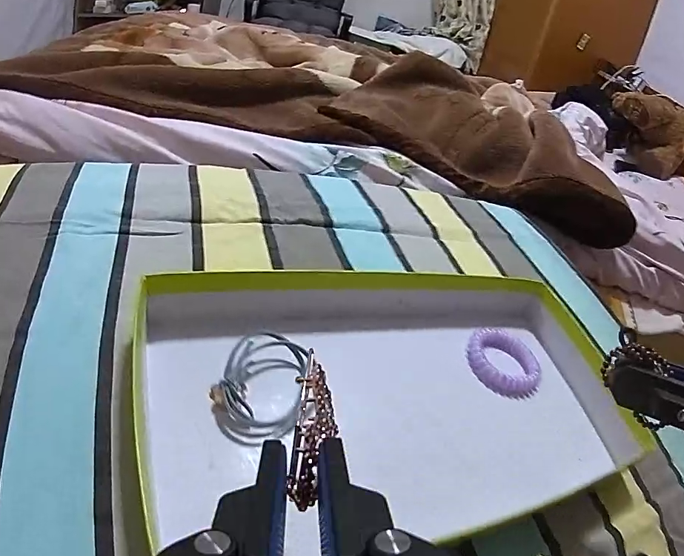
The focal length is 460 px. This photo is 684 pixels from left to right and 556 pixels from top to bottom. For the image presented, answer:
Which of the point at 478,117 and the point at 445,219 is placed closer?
the point at 445,219

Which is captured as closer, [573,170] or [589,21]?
[573,170]

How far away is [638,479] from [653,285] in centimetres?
63.3

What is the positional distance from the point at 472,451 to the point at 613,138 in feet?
5.42

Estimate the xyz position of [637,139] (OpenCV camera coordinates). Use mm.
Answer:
(1088, -538, 1367)

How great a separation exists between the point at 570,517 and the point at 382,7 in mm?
2731

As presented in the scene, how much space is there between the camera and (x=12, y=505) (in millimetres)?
129

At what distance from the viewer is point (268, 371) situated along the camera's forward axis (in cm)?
22.6

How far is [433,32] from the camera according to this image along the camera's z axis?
228.4cm

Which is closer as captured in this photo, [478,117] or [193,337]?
[193,337]

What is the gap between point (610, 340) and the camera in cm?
35.1

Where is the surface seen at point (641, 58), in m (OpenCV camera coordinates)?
(1.507, -1.143, 1.725)

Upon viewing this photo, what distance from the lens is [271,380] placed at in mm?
221

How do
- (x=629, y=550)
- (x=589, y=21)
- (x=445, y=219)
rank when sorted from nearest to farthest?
(x=629, y=550) < (x=445, y=219) < (x=589, y=21)

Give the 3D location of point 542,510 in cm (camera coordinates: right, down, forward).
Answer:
(11.0, 11.9, 20.3)

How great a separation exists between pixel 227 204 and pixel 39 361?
0.19m

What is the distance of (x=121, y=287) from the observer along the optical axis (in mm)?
246

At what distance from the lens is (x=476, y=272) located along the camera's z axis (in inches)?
14.74

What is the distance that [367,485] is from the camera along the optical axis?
0.622ft

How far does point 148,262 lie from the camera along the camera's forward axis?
270 millimetres

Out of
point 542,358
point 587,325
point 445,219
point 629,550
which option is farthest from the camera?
point 445,219

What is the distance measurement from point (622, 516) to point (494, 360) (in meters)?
0.14

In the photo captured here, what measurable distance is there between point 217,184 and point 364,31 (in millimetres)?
2365
